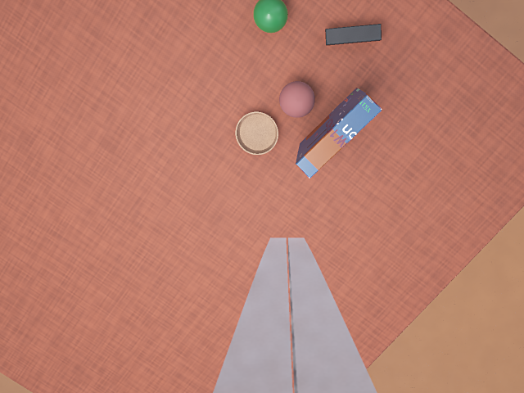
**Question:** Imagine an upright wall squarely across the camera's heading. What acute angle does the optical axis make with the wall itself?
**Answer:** 17 deg

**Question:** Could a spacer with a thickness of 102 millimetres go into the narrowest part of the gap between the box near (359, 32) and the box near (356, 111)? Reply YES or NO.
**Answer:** NO

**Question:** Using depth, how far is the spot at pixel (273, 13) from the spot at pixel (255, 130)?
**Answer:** 142 millimetres

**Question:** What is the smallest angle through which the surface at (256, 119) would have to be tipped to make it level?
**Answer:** 0 deg

